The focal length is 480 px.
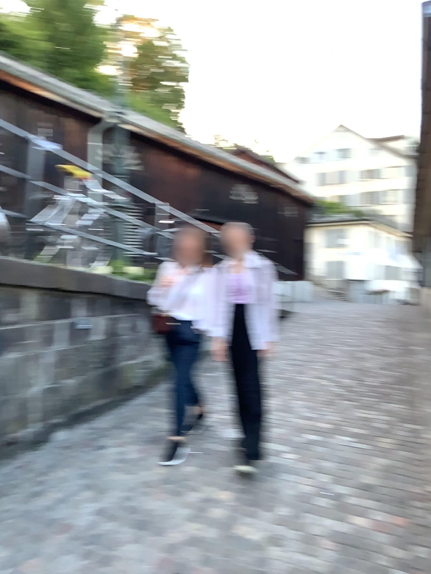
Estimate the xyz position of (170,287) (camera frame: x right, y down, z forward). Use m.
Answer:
(-0.33, 0.05, 3.63)

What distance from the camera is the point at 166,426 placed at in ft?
13.2

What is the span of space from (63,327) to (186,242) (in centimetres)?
122

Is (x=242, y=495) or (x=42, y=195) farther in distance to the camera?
(x=42, y=195)

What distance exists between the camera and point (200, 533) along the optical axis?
8.25ft

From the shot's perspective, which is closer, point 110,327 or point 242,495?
point 242,495

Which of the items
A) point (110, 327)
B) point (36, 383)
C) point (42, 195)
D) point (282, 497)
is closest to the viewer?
point (282, 497)

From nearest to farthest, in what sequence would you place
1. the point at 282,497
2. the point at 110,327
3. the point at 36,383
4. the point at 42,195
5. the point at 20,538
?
the point at 20,538
the point at 282,497
the point at 36,383
the point at 42,195
the point at 110,327

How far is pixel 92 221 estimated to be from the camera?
471 centimetres

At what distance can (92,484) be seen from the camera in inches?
118

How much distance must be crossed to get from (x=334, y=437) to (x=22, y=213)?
118 inches

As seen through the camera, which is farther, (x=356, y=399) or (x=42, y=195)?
(x=356, y=399)

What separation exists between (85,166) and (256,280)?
6.69 ft

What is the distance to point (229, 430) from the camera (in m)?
3.94

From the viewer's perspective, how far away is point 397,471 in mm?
3270

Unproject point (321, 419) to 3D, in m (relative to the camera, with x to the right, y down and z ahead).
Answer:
(0.94, 1.23, 4.23)

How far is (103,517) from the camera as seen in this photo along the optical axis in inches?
104

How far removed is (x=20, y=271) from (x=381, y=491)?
2793mm

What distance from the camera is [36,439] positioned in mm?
3545

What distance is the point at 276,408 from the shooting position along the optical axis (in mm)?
4535

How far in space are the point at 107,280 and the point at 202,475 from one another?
192 centimetres

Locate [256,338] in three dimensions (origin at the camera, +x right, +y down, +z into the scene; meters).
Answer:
(0.29, 0.41, 3.40)

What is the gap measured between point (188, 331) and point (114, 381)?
1.39 meters
